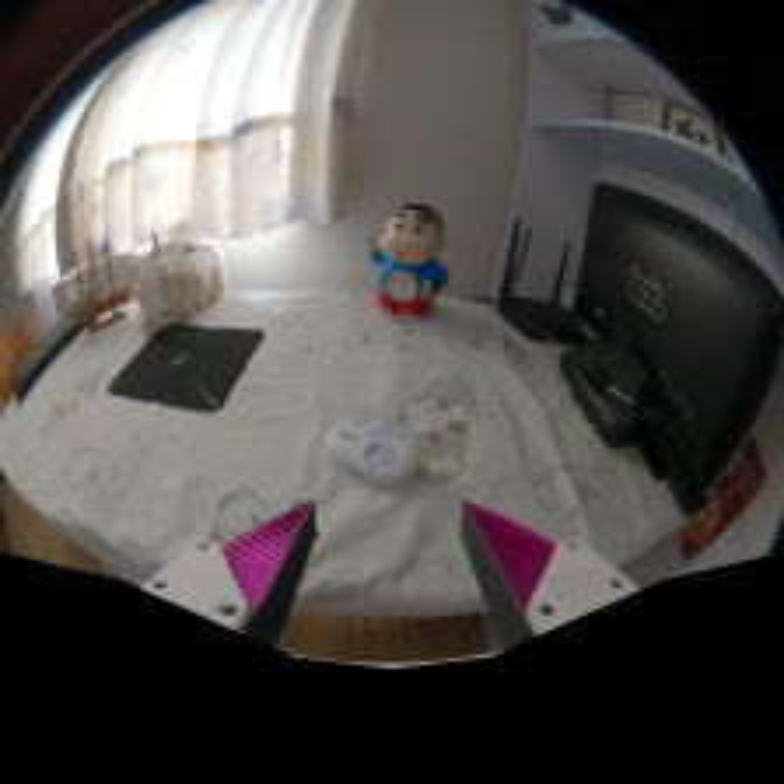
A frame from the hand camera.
**Which way would a fan aimed from the cartoon figurine at the black router push the air, left or right as seen by the camera?**
Right

**If every pixel's x is replaced by image width minus x, does the cartoon figurine then sit to the right or left of the black router?**
Right

**Viewing this photo on a small screen that starts at the top and scrolls down, which of the mouse or the cartoon figurine comes into view first?**
The cartoon figurine

**With image rows numbered from the top starting at zero, is the row number of the mouse smaller than that of the black router?**
No

